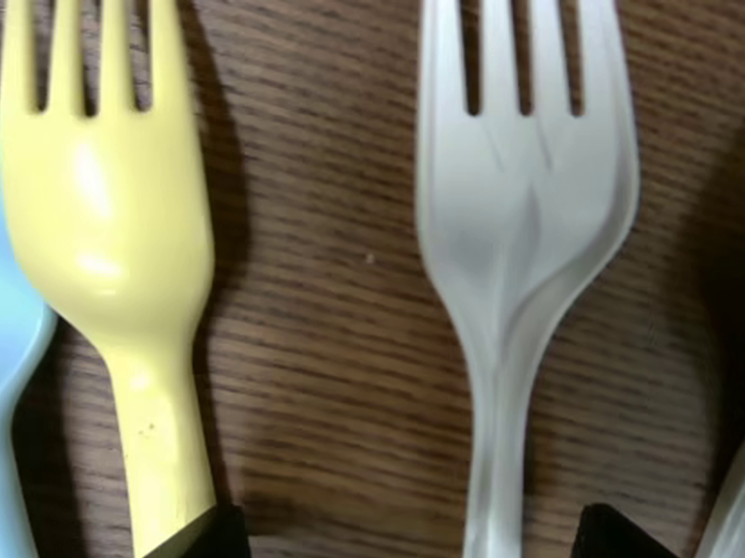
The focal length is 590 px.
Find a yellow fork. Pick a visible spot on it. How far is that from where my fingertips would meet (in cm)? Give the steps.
Where the fingertips would meet: pixel (412, 532), depth ≈ 9.5 cm
Yellow fork: pixel (103, 182), depth ≈ 7.4 cm
Forward = object depth - fingertip depth = 7.4 - 9.5 = -2.1 cm
Right of the fingertips ≈ -3.9 cm
Down from the fingertips ≈ -5.2 cm
Total distance = sqrt(forward^2 + right^2 + down^2) = sqrt((-2.1)^2 + (-3.9)^2 + (-5.2)^2) = 6.8 cm
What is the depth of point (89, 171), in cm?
7.4
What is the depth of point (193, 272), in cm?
8.0
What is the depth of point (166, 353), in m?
0.09
